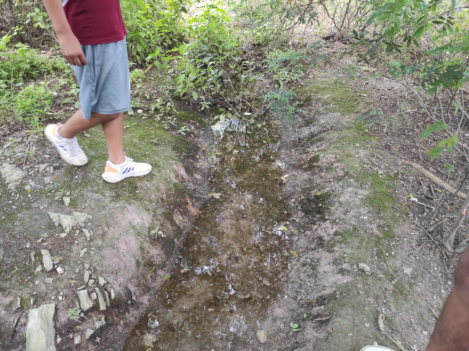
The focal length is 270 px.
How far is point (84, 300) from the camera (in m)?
1.937
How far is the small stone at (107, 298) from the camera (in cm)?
202.3
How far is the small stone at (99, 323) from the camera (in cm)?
192.5
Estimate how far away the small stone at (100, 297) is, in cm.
198.5
